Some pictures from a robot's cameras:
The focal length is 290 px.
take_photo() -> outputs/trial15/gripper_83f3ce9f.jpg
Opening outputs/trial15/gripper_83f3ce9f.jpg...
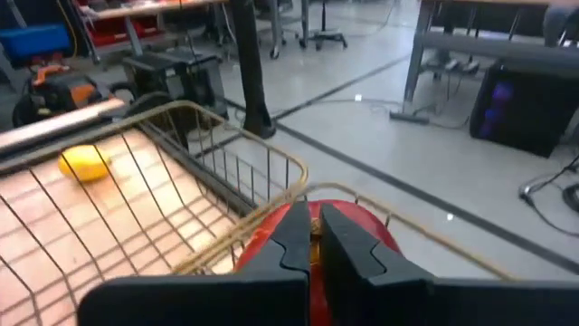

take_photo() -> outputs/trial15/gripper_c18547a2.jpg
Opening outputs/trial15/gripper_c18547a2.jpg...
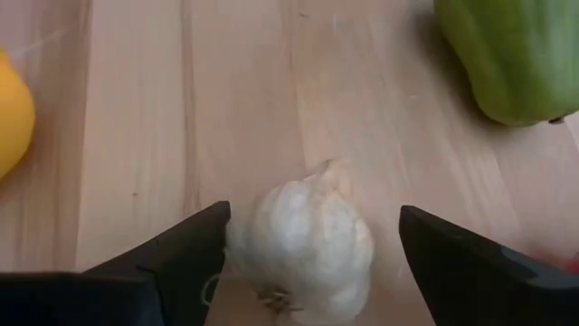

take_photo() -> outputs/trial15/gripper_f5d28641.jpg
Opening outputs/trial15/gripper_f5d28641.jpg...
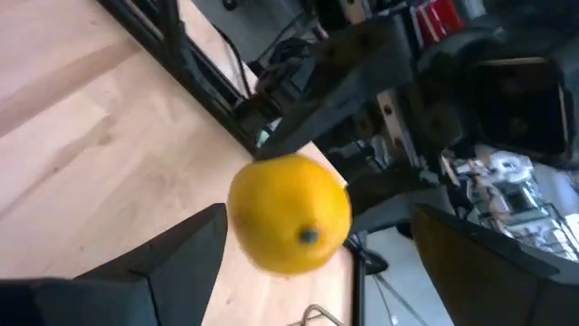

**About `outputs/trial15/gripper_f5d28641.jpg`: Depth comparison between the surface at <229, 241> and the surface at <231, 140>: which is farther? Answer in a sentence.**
I think the surface at <231, 140>.

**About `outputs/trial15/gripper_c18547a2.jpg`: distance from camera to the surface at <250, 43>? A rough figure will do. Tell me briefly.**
About 14 centimeters.

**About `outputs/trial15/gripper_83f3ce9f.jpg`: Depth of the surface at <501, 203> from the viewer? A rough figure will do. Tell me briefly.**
Depth: 149 centimeters.

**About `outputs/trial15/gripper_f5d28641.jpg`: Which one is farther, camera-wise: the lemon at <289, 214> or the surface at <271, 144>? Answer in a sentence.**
The surface at <271, 144> is farther.

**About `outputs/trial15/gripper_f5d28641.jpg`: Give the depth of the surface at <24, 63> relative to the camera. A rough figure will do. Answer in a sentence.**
Its depth is about 28 centimeters.

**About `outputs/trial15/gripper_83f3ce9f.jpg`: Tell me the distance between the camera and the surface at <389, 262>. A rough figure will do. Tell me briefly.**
6 centimeters.

